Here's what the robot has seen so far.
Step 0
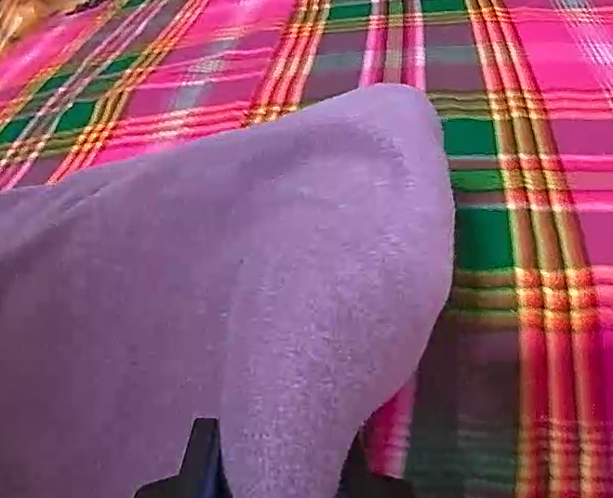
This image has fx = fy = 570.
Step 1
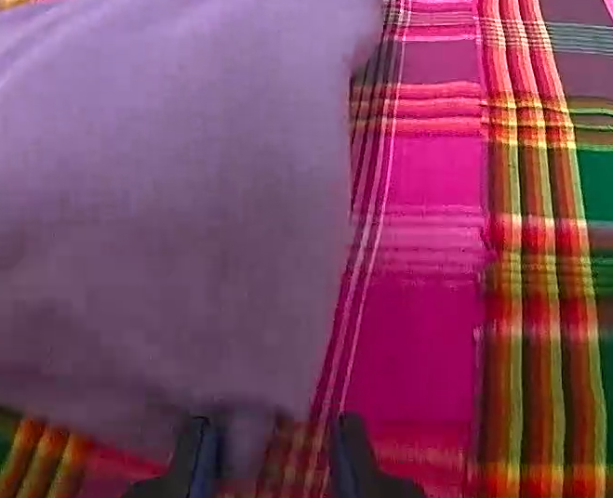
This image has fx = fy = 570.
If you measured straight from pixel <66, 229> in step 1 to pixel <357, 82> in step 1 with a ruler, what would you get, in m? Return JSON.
{"estimate_m": 0.133}
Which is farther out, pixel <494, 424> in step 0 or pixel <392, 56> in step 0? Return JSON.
{"estimate": "pixel <392, 56> in step 0"}
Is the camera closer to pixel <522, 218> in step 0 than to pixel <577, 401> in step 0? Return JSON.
{"estimate": false}
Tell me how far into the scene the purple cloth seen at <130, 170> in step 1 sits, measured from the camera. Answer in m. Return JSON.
{"estimate_m": 0.155}
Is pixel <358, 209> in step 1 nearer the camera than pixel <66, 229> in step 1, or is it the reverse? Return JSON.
{"estimate": "pixel <66, 229> in step 1"}
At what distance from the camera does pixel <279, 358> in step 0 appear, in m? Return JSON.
{"estimate_m": 0.116}
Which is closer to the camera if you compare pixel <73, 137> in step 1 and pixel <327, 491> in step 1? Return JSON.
{"estimate": "pixel <327, 491> in step 1"}
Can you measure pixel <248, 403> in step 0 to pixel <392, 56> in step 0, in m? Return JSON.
{"estimate_m": 0.301}
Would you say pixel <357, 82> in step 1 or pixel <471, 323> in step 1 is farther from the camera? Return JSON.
{"estimate": "pixel <357, 82> in step 1"}
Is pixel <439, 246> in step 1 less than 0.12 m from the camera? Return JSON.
{"estimate": false}
